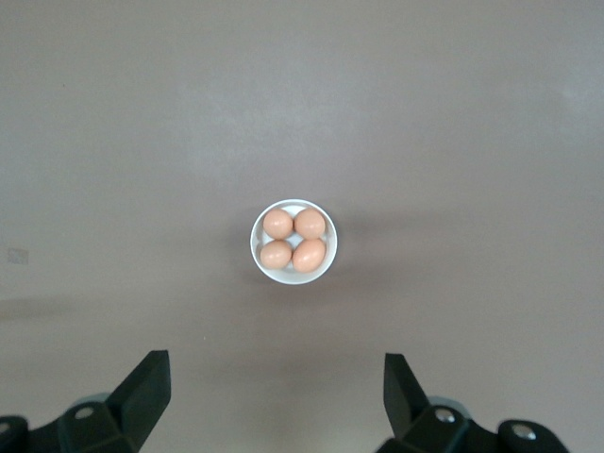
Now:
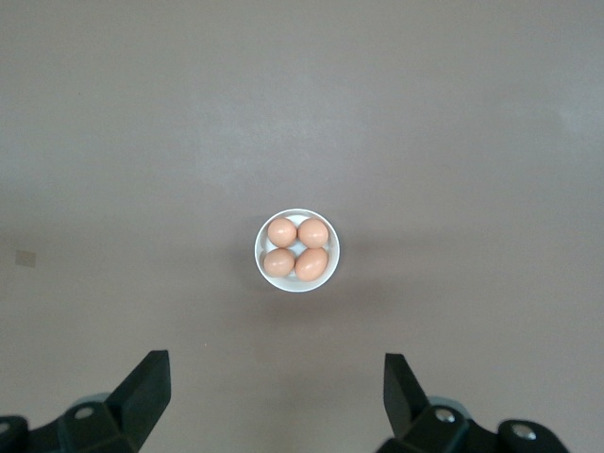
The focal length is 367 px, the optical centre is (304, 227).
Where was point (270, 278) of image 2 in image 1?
[267, 271]
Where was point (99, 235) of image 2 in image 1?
[92, 231]
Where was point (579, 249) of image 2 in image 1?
[582, 233]
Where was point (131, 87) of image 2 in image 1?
[117, 76]
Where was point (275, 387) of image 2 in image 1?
[275, 378]
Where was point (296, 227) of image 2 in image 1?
[292, 219]
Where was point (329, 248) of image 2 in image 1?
[327, 239]
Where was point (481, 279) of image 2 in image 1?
[482, 266]
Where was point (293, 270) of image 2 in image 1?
[291, 262]
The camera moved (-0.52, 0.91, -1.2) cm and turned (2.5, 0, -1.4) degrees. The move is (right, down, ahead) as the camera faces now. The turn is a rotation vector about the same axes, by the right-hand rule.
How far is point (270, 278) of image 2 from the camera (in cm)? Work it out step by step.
Same point in image 1: (267, 271)
Lens distortion: small
With the camera's turn undone = (267, 271) rotated by (-2.5, 0, 1.4) degrees = (266, 286)
Disparity in y = 286 − 278 = 8 px, too small to triangulate
Depth ≈ 52.1 cm
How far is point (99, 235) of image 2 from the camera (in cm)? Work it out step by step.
Same point in image 1: (92, 231)
Lens distortion: small
With the camera's turn undone = (92, 231) rotated by (-2.5, 0, 1.4) degrees = (92, 242)
Disparity in x = 92 − 99 = -7 px, too small to triangulate
Depth ≈ 55.2 cm
